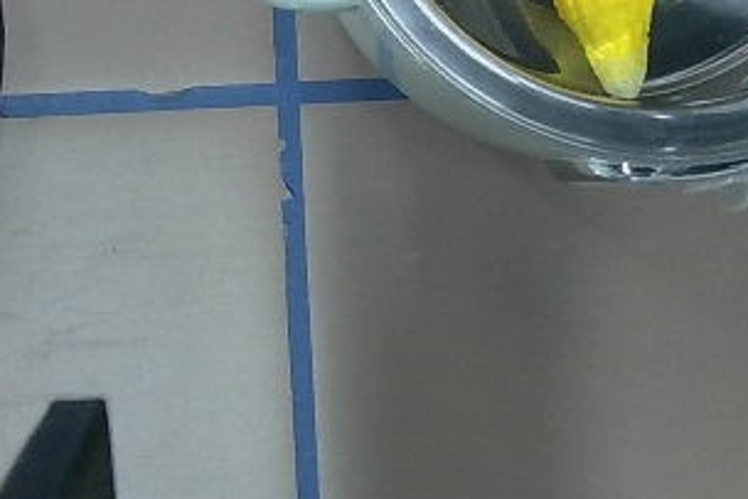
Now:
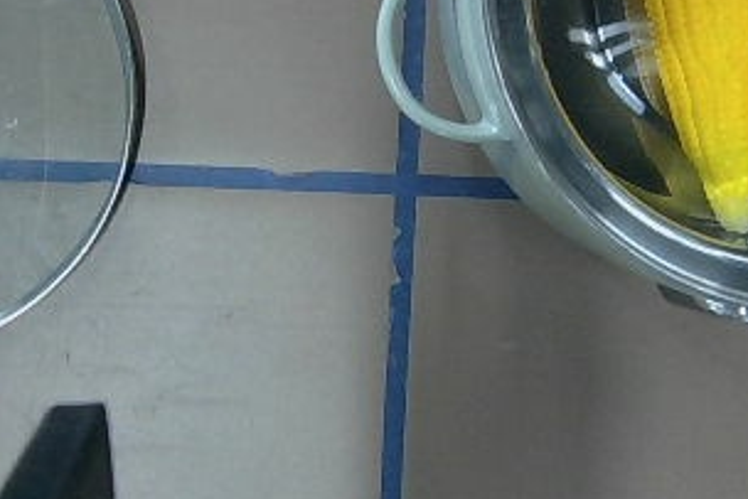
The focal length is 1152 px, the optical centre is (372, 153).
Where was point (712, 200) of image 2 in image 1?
[595, 66]
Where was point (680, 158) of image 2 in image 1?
[563, 30]
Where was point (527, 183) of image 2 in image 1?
[389, 57]
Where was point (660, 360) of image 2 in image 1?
[575, 255]
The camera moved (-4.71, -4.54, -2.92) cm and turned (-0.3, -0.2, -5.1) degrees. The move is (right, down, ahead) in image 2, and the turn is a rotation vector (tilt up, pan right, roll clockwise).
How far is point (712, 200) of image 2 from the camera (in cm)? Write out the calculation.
Same point in image 1: (595, 66)
Lens distortion: small
With the camera's turn undone = (595, 66) rotated by (0.3, 0.2, 5.1) degrees = (606, 80)
Disparity in y = 80 − 200 = -120 px
Pixels from centre = 80 − 153 = -73 px
Depth = (focal length × move down − pixels from centre × move ahead) ÷ disparity = (1152 × (-4.54) − (-73) × (-2.92)) ÷ (-120) = (-5230.08 − 213.16) ÷ (-120) = -5443.24 ÷ (-120) = 45.4 cm
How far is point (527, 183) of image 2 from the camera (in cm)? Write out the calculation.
Same point in image 1: (389, 57)
Lens distortion: small
With the camera's turn undone = (389, 57) rotated by (0.3, 0.2, 5.1) degrees = (402, 53)
Disparity in y = 53 − 183 = -130 px
Pixels from centre = 53 − 153 = -100 px
Depth = (focal length × move down − pixels from centre × move ahead) ÷ disparity = (1152 × (-4.54) − (-100) × (-2.92)) ÷ (-130) = (-5230.08 − 292) ÷ (-130) = -5522.08 ÷ (-130) = 42.5 cm
